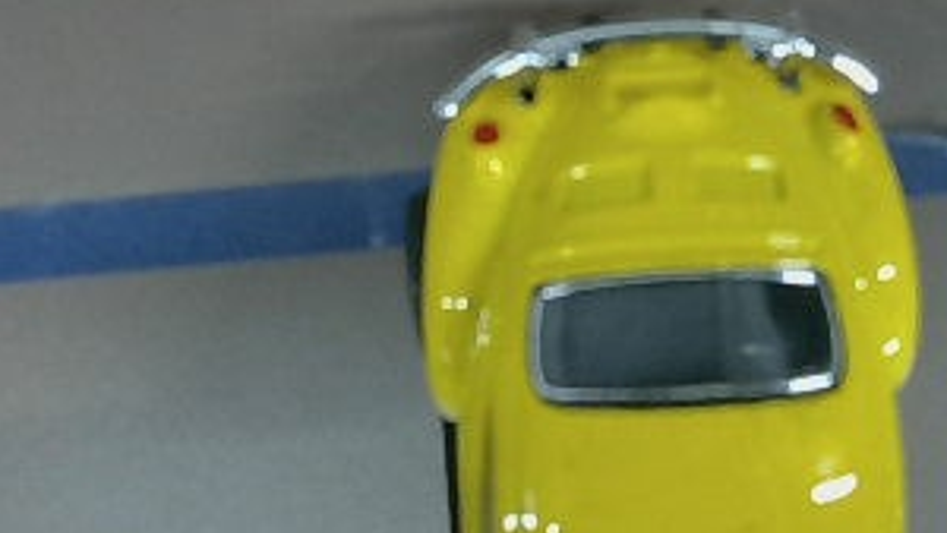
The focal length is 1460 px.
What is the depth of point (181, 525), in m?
0.192
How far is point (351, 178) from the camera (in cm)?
16.8
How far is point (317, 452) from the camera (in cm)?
18.8
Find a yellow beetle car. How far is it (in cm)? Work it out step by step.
Pixel: (670, 285)
Opposite edges: (454, 456), (899, 453)
Size in pixels = √((899 - 454)² + (456 - 453)²) = 445 px
Real size ≈ 4.0 cm
Depth = focal length × real size / size in pixels = 1460 × 4.0 / 445 = 13.1 cm
